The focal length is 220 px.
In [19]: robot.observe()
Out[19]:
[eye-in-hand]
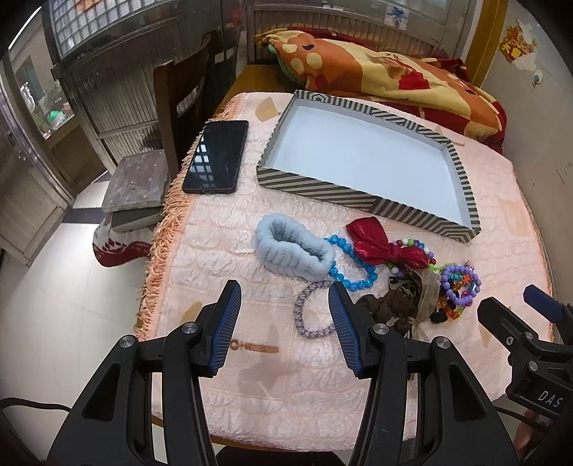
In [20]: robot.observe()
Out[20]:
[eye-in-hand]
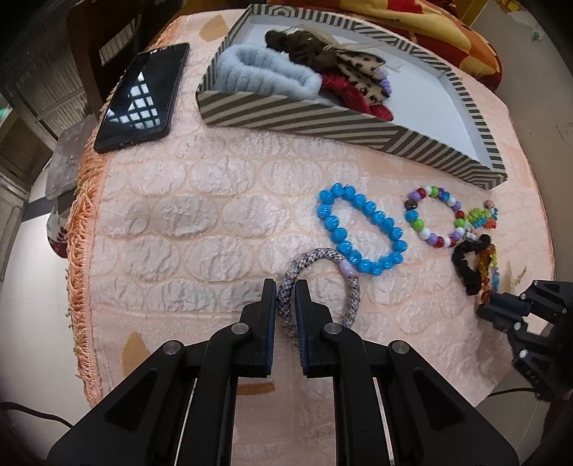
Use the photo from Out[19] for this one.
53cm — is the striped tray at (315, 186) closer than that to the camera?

yes

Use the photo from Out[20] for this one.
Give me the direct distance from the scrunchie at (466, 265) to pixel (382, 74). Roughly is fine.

18cm

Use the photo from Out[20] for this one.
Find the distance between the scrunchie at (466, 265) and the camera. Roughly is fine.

14cm

